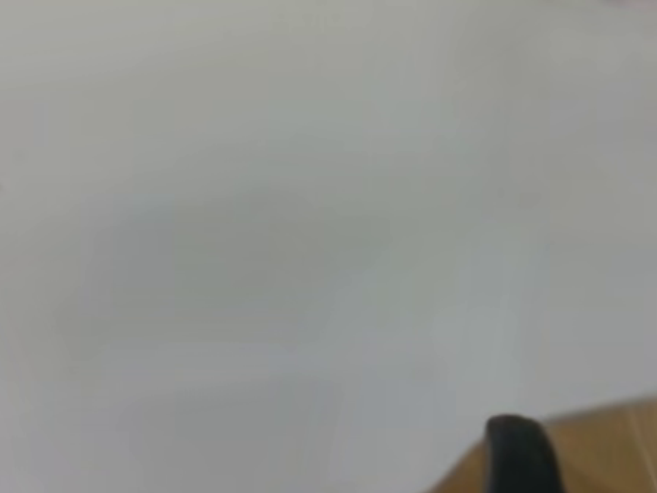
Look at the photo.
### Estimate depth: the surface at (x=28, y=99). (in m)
0.521 meters from the camera.

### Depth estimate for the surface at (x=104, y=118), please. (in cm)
Around 51.6 centimeters.

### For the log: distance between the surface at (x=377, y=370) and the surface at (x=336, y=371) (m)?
Just about 0.021 meters.

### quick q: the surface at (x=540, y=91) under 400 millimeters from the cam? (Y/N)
N

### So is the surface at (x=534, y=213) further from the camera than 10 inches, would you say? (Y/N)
Y

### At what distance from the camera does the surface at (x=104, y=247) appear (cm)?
The depth is 48.9 centimeters.

